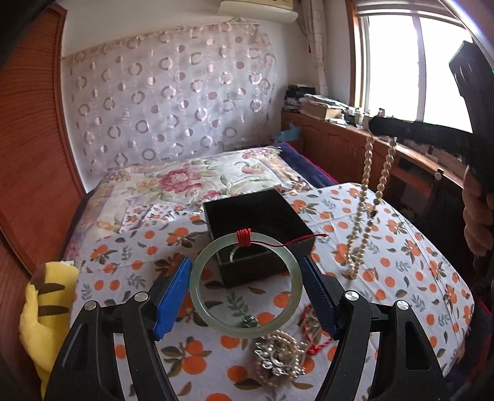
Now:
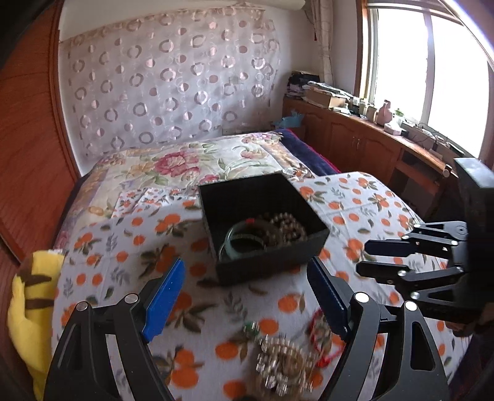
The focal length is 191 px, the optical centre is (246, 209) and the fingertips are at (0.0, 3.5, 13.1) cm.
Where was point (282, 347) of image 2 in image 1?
[276, 337]
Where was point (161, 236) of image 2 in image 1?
[172, 246]
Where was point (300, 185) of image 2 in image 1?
[294, 199]
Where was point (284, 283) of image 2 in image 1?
[279, 284]
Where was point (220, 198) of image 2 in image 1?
[223, 212]
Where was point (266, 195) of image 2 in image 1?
[263, 208]
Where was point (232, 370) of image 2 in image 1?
[235, 357]
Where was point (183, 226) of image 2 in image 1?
[191, 237]
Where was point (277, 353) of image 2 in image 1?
[272, 342]
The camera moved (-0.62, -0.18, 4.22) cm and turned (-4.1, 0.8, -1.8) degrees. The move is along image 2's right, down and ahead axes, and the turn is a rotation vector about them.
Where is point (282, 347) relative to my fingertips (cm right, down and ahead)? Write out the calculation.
Same point in image 1: (276, 337)
Lens distortion: too large to triangulate
Depth by eye: about 13.6 cm
Right of the camera: about 3.2 cm
Down from the camera: about 12.4 cm
Offset = (right, down, depth) - fingertips = (3.2, 12.4, 13.6) - (0.0, 3.5, 13.1) = (3.2, 8.9, 0.5) cm
Would closing now pinch that exact spot? no
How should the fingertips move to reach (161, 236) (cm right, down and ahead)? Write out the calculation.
Same point in image 1: (172, 246)
Lens distortion: small
Without the rotation = (172, 246) rotated by (4.1, -0.8, 1.8) degrees = (169, 230)
Disparity in x = 169 - 161 = 8 px, too small to triangulate
Depth by eye: about 25.3 cm
Right of the camera: about -12.3 cm
Down from the camera: about 3.8 cm
Offset = (right, down, depth) - fingertips = (-12.3, 3.8, 25.3) - (0.0, 3.5, 13.1) = (-12.3, 0.3, 12.2) cm
Would closing now pinch that exact spot? no
